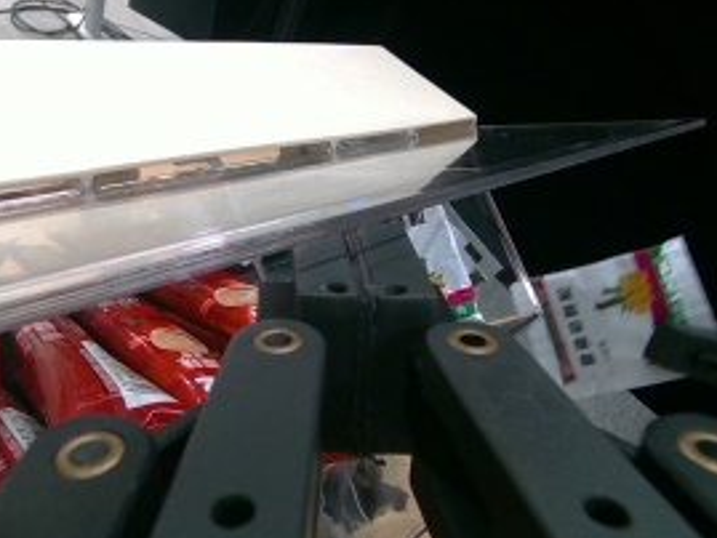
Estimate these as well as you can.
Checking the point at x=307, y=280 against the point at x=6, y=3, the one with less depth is the point at x=307, y=280.
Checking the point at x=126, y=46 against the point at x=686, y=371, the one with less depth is the point at x=126, y=46.
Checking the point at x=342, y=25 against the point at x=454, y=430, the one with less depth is the point at x=454, y=430.
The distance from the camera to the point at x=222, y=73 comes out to 7.8 inches.
